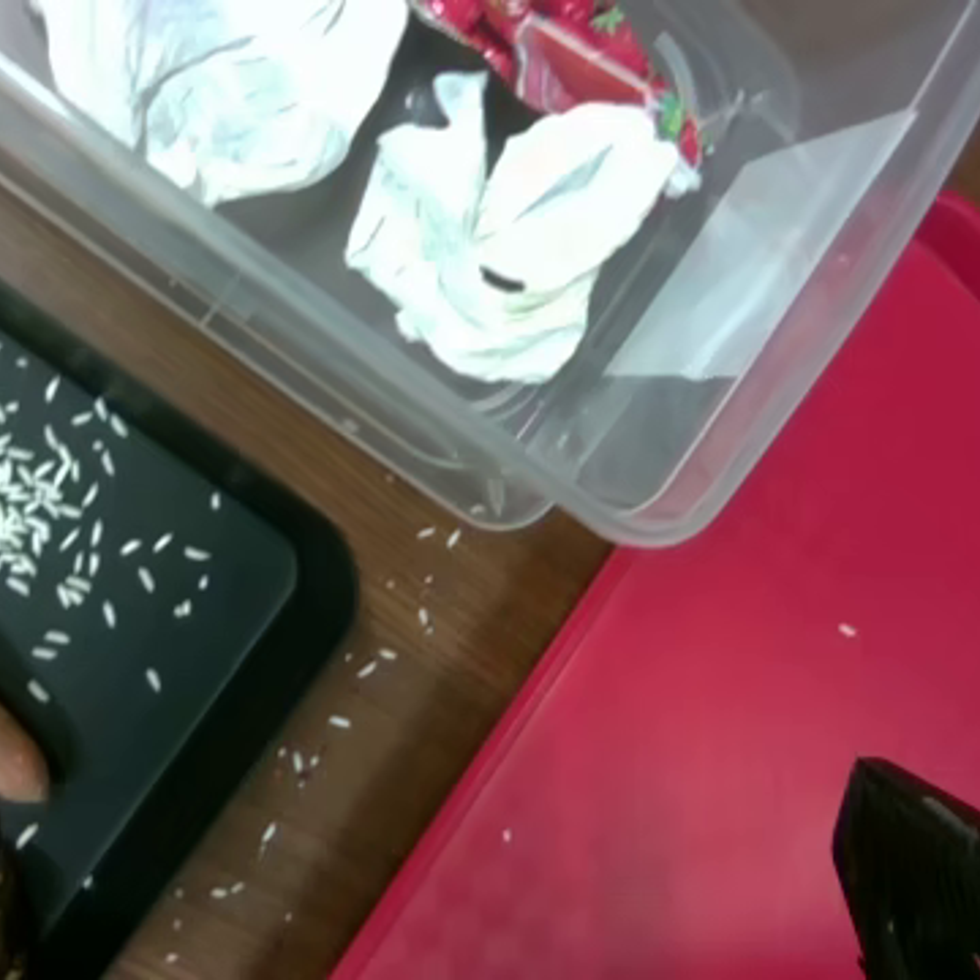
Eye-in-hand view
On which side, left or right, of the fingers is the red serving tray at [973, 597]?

Right, that's it.

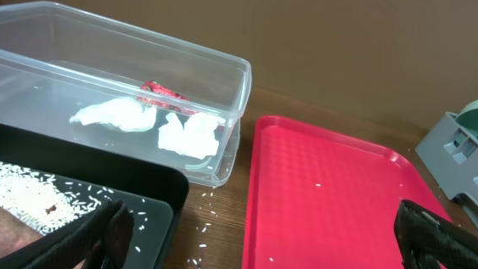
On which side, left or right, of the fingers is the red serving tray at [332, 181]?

Right, that's it.

